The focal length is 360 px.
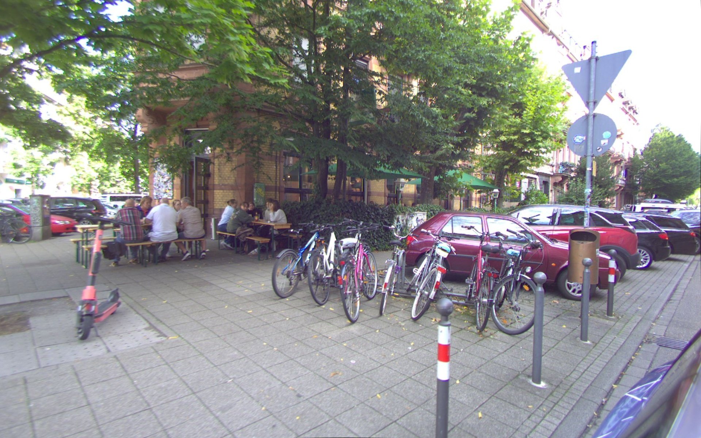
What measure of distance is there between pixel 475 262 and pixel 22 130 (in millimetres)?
16422

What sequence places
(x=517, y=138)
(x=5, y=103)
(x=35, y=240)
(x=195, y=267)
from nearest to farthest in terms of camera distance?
(x=195, y=267), (x=35, y=240), (x=5, y=103), (x=517, y=138)

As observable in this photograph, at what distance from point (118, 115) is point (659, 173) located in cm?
6406

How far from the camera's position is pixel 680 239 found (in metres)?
11.5

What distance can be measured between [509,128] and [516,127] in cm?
103

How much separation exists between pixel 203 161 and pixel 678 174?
64225 mm

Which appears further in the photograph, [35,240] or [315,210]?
[35,240]

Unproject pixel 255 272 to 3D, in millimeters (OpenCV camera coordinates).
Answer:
(-1676, 1032, 6719)

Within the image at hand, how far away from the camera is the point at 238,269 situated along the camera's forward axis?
6.96 metres

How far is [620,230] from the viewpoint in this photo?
777 centimetres

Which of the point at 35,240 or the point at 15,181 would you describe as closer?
the point at 35,240

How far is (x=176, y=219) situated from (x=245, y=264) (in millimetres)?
1786

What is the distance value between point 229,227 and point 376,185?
8.69 metres

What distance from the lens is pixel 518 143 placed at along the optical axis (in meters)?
16.2

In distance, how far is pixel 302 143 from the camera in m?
7.46

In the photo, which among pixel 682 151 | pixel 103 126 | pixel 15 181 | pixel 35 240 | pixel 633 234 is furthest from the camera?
pixel 682 151

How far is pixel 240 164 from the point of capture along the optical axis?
12.0 m

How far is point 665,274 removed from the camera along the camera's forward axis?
8.77 meters

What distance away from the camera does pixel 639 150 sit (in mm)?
53415

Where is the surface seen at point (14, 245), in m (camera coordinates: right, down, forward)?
(-9.34, 0.84, 10.22)

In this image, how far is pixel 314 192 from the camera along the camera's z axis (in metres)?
10.1

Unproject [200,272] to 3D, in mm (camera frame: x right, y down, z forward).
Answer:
(-2643, 1010, 6581)

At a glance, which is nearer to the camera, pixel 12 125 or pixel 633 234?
pixel 633 234
